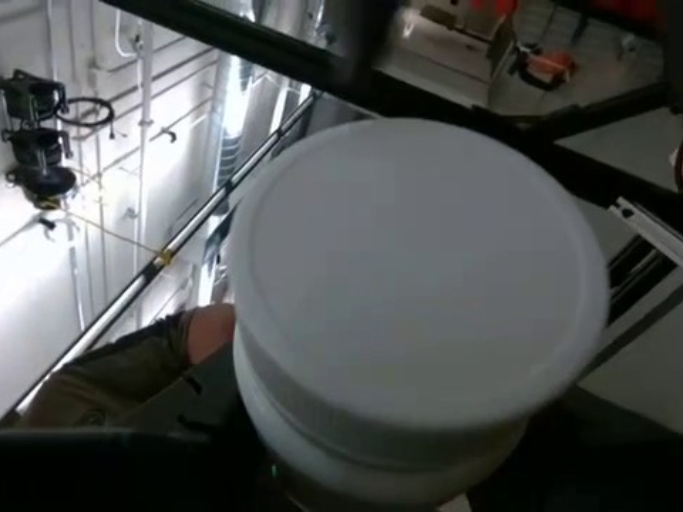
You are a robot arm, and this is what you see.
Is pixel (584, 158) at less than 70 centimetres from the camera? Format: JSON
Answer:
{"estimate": true}
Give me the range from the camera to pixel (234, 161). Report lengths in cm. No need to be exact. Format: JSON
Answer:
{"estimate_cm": 477}
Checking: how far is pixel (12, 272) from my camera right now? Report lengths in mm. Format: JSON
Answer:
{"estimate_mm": 2797}
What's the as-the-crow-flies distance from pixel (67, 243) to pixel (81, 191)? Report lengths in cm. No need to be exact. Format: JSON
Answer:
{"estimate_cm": 42}
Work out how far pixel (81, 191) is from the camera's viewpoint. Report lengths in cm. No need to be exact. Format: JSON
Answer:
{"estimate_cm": 309}
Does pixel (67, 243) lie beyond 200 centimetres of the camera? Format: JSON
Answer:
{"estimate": true}
